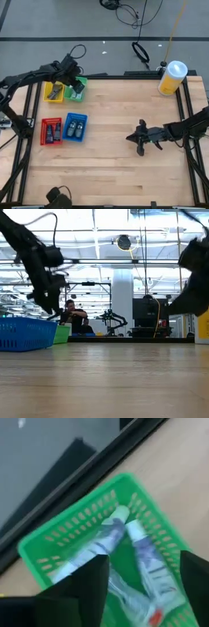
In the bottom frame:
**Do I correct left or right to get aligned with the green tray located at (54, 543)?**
left

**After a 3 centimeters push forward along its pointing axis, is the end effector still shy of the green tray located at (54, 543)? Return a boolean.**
true

